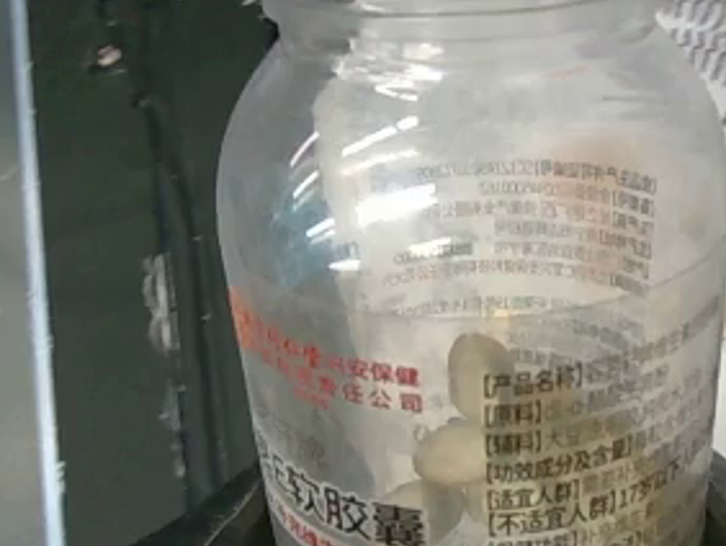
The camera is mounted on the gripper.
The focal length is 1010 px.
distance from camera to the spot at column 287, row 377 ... 3.6 inches
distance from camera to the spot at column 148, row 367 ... 16.5 inches
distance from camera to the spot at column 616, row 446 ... 3.5 inches
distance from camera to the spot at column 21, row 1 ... 19.9 inches
